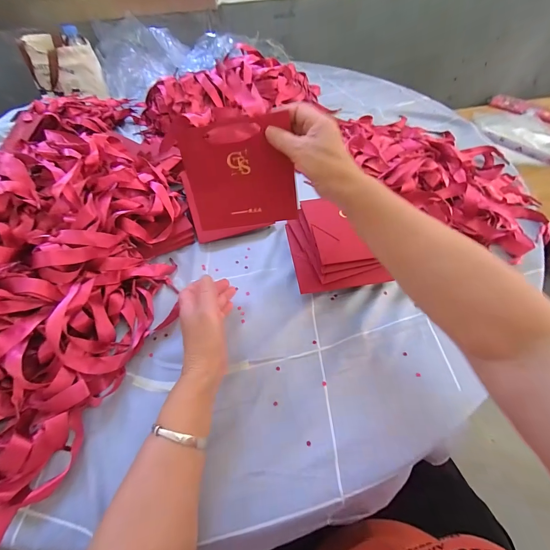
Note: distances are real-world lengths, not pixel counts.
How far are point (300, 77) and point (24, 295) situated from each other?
2.899ft

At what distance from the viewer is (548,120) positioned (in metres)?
1.529

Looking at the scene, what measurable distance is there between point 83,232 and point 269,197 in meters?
0.257

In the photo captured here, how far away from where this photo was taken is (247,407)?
0.357m

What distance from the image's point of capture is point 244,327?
417 millimetres

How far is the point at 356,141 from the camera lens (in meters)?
0.581

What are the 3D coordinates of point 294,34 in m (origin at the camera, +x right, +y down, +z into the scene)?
(0.081, -1.050, 1.216)

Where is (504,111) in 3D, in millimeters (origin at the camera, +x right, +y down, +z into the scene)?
(1244, -891, 1586)

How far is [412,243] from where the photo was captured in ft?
0.942

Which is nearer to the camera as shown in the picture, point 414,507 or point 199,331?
point 199,331

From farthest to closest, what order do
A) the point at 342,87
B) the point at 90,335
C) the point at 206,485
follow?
the point at 342,87 > the point at 90,335 > the point at 206,485

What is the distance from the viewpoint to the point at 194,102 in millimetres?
684

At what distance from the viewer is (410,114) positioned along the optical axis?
2.746 feet

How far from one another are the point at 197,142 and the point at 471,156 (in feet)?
2.130

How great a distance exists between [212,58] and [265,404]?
4.128 ft

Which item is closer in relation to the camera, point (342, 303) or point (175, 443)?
point (175, 443)

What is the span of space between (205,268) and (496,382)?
0.391m

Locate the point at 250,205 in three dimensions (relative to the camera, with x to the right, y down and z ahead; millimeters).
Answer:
(-35, -97, 397)

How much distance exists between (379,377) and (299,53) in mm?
1443

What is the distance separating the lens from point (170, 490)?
0.267 m

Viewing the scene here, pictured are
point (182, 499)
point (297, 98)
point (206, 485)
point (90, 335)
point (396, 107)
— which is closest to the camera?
point (182, 499)

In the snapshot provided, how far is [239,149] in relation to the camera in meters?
0.352

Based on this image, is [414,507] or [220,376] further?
[414,507]
